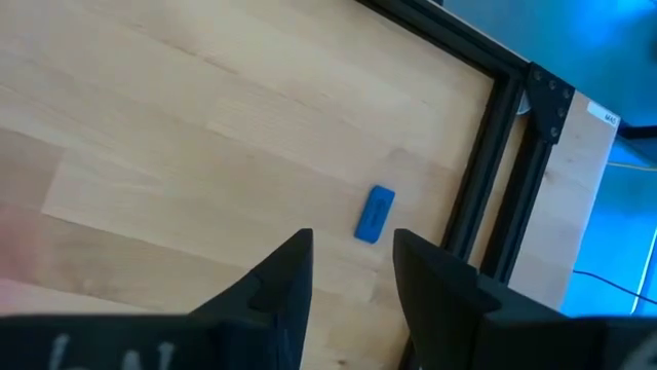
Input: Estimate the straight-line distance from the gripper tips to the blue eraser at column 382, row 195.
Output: 7.5 inches away.
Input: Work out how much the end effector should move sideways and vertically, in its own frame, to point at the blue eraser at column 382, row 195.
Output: It's 1.4 inches to the right and 2.3 inches down.
